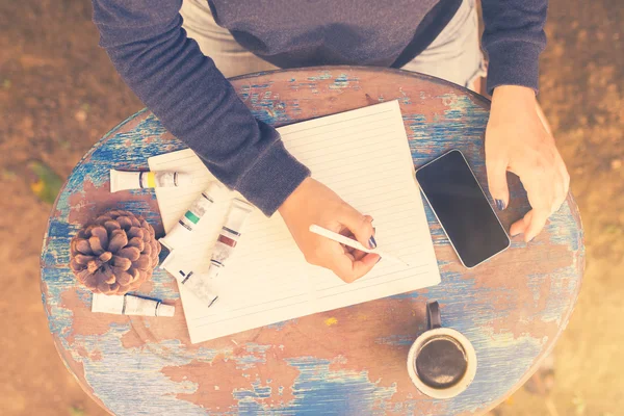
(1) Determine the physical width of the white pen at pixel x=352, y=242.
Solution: 0.8 centimeters.
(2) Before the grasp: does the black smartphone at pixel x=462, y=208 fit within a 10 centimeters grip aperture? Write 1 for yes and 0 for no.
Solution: 1
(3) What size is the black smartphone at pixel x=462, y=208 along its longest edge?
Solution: 13.7 centimeters.
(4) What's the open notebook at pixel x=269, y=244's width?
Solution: 32.1 centimeters.
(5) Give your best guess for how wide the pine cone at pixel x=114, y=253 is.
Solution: 10.3 centimeters.
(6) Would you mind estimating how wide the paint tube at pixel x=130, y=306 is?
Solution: 2.4 centimeters.
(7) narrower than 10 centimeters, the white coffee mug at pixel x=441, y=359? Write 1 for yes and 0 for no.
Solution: 1
